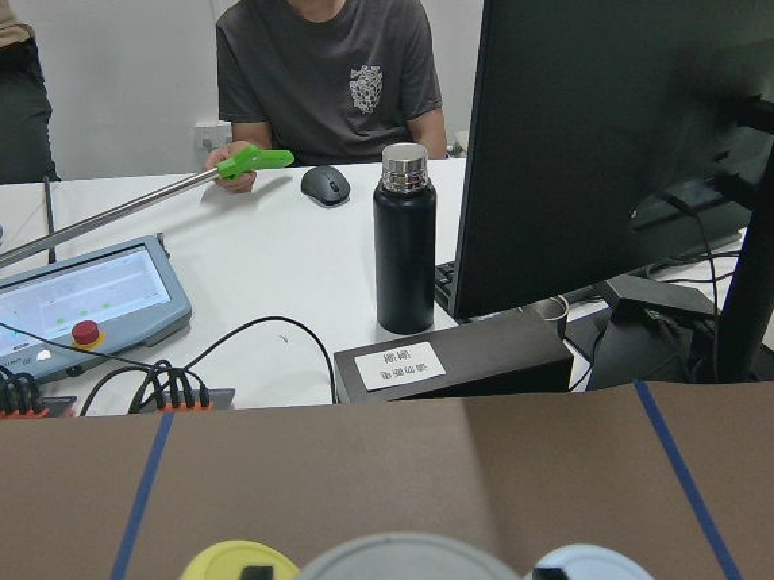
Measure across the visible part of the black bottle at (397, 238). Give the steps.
Actual span ≈ 6.6 cm
Opposite edges: (374, 238), (434, 238)
Span in the image = 434 - 374 = 60 px
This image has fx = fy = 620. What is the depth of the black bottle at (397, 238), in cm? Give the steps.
Depth = focal length · actual span / span in the image = 620 · 6.6 / 60 = 68.2 cm
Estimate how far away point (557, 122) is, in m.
0.472
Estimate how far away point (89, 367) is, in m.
0.723
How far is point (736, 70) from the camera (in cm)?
51.8
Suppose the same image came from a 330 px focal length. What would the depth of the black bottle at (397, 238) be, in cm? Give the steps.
Depth = focal length · actual span / span in the image = 330 · 6.6 / 60 = 36.3 cm
